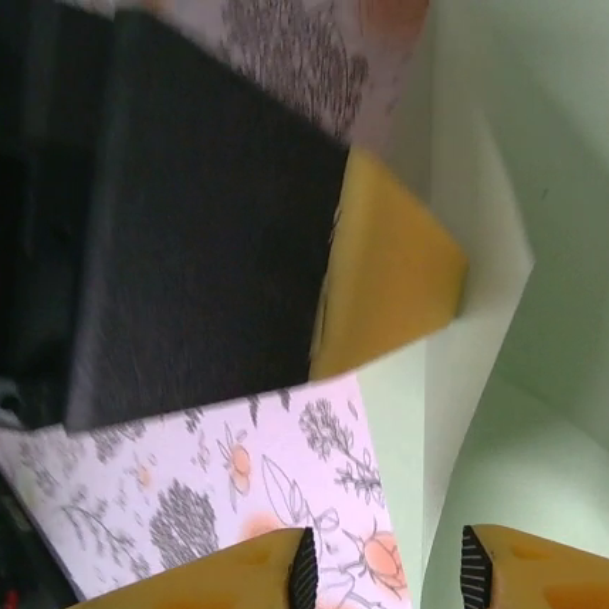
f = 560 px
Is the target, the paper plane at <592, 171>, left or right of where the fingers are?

right

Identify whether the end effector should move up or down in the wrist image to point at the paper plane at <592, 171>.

up

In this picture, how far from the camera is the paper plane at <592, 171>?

0.116 meters

